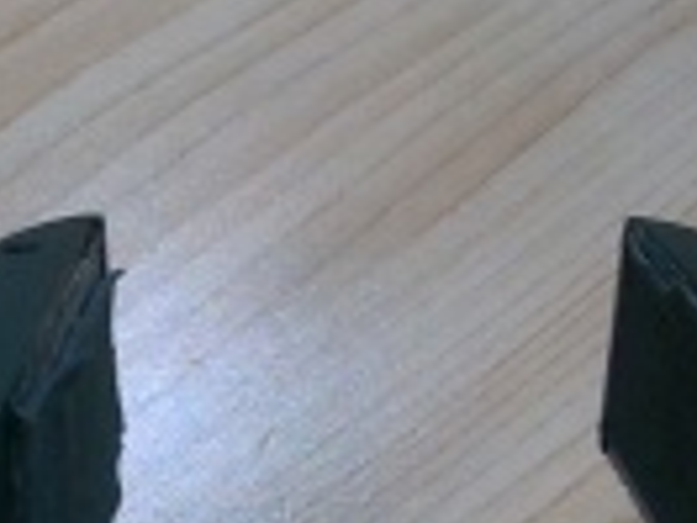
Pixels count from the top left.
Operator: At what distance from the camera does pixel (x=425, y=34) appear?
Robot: Approx. 19.7 cm
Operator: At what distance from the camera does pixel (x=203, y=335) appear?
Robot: Approx. 16.0 cm
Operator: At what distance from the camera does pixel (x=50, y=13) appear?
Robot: Approx. 18.1 cm
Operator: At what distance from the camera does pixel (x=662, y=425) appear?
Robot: Approx. 10.3 cm
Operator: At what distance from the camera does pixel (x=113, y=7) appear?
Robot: Approx. 18.5 cm
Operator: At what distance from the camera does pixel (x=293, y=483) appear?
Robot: Approx. 15.2 cm
